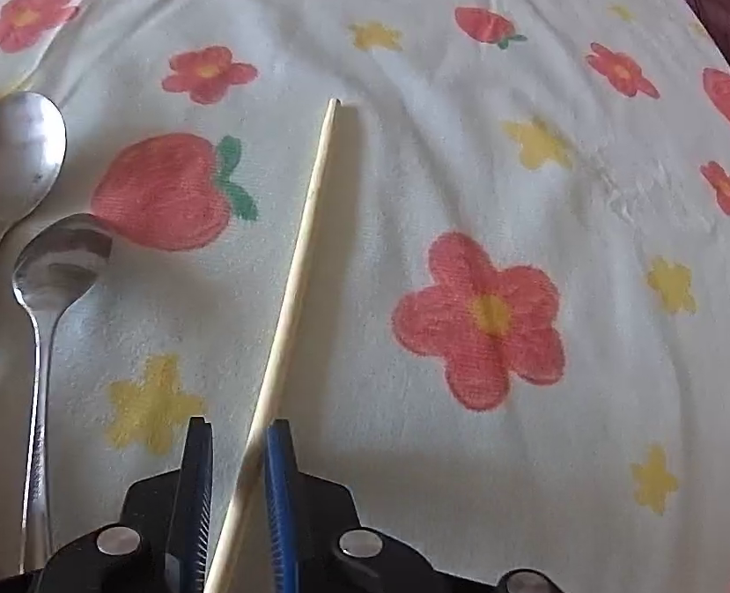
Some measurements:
- How far is the spot at <536, 129> away from the wooden chopstick located at <286, 327> in metres? Round it.
- ~0.14 metres.
- Tell me whether the spot at <298, 374> is closer to the camera than the spot at <604, 232>.
- Yes.
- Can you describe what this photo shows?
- A gripper with two jaws reaches in from the bottom edge, with a thin stick lying between its jaws. The stick rests on a slightly wrinkled cloth printed with flowers and fruit. Two metal spoons lie on the cloth at the left.
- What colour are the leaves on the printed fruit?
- The leaves are green.
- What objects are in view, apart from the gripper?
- There are two spoons, a chopstick and a patterned cloth.
